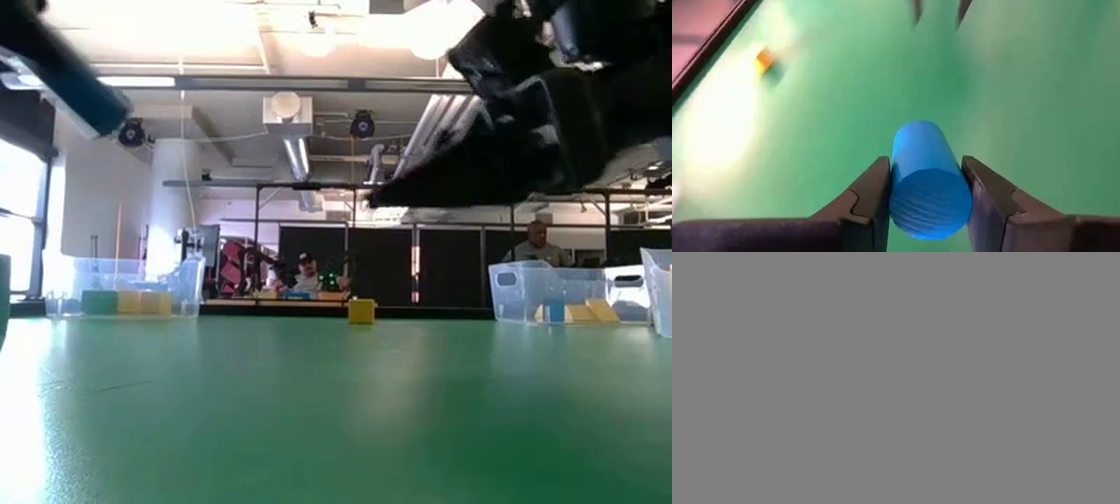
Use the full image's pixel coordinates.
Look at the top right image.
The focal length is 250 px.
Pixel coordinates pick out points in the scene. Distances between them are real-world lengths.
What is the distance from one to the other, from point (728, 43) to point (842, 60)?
0.876 feet

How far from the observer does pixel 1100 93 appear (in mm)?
280

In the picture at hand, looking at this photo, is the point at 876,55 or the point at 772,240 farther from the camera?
the point at 876,55

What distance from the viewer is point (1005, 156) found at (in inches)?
10.45

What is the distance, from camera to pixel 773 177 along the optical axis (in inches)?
12.26

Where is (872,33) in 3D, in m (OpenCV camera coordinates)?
(-0.038, -0.153, 0.418)

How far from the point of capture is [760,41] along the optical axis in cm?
47.3

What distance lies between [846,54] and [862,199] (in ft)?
1.204

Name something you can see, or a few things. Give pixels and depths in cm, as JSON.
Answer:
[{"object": "blue cylinder", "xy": [927, 179], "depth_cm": 8.3}]

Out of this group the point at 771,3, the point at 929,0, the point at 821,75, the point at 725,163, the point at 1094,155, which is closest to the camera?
the point at 1094,155

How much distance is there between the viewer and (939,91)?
1.075 ft

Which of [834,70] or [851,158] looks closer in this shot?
[851,158]

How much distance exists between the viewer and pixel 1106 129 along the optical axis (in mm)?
257

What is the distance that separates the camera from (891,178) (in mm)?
94

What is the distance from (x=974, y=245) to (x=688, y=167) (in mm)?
407

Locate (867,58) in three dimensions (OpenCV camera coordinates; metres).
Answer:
(-0.043, -0.102, 0.388)

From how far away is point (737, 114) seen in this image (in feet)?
1.251

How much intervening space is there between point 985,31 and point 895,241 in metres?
0.309
